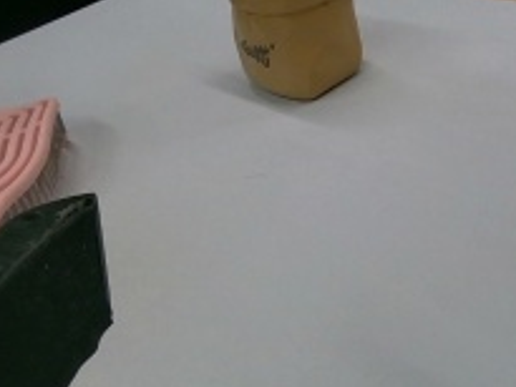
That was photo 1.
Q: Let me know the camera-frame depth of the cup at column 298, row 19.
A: 0.308 metres, roughly.
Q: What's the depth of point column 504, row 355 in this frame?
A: 0.174 metres, roughly.
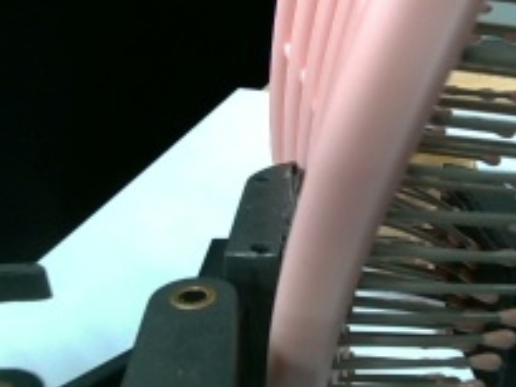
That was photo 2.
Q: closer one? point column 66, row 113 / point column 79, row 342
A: Point column 79, row 342 is the nearer one.
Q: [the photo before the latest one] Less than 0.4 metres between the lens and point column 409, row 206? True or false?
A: true
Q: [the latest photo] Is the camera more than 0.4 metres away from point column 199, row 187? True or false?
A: true
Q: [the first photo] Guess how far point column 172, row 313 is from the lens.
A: Around 0.232 metres.
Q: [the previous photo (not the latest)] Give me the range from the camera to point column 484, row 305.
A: Looks like 0.190 metres.
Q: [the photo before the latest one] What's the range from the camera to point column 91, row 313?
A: 0.088 metres or so.
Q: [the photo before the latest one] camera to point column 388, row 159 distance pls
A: That's 0.273 metres.
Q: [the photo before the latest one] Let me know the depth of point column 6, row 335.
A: Roughly 0.070 metres.
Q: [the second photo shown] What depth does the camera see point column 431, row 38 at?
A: Roughly 0.046 metres from the viewpoint.
